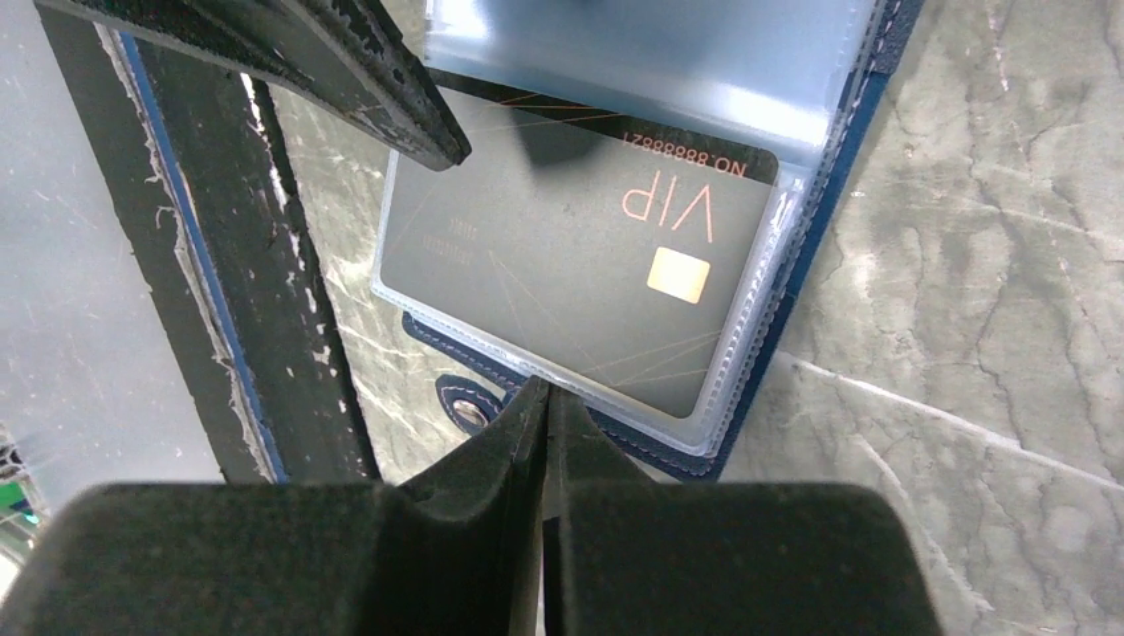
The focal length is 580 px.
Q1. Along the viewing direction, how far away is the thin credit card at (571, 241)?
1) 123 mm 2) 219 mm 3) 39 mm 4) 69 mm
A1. 1) 123 mm

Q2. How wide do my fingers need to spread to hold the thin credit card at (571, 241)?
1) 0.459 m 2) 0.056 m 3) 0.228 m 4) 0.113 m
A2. 2) 0.056 m

